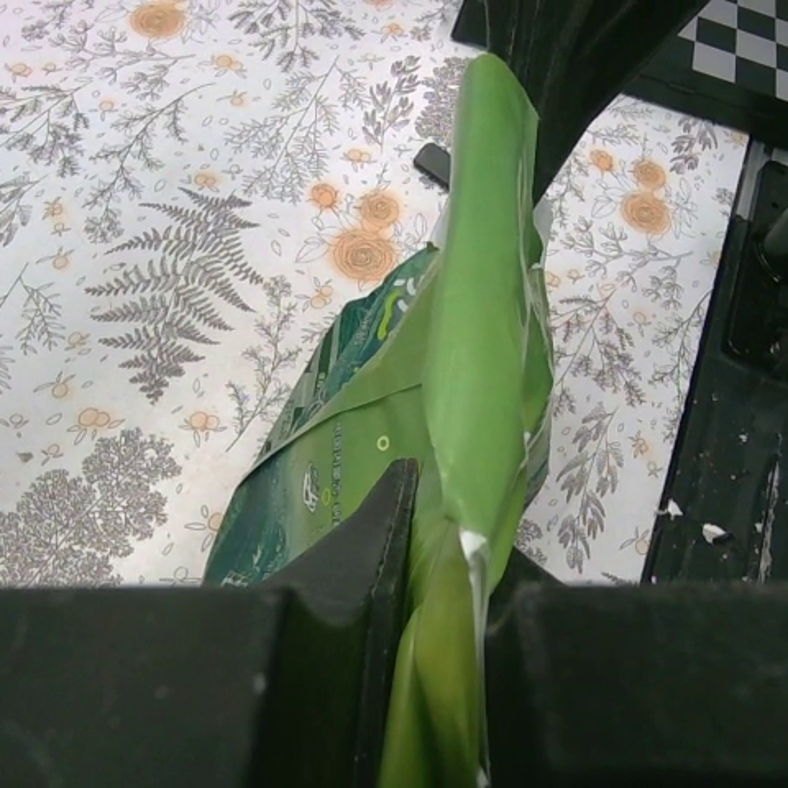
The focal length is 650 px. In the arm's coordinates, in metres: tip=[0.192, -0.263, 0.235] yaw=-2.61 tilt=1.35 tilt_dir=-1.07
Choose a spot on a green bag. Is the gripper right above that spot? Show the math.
Green bag: at (396, 394)
Spot straight below the gripper: (422, 477)
Error right in the image ≈ -0.006 m
Error up in the image ≈ 0.021 m
Image right, in the arm's axes = (cos(yaw), sin(yaw)) = (cos(-2.61), sin(-2.61)) = (-0.862, -0.507)
Image up, in the arm's axes = (-sin(yaw), cos(yaw)) = (0.507, -0.862)
Move = error right × image right + error up × image up = -0.006 × (-0.862, -0.507) + 0.021 × (0.507, -0.862) = (0.016, -0.015) m
Target = tip + move = (0.192, -0.263) + (0.016, -0.015) = (0.208, -0.278) m
Distance to move = √(0.016² + (-0.015)²) = 0.022 m
Lined up (within 0.02 m)? 0.022 ≥ 0.02, so no
